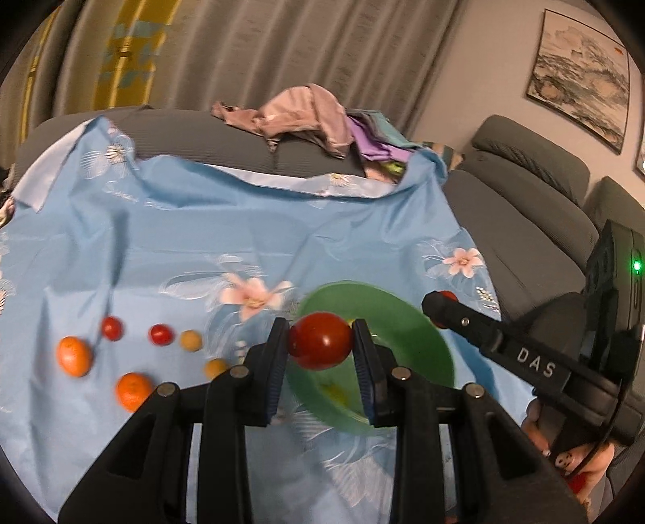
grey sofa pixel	column 524, row 226
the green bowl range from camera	30.6 cm
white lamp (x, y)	No white lamp in this image
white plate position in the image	White plate not visible
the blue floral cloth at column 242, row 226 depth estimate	48.6 cm
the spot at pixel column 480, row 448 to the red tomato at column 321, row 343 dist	7.7 cm
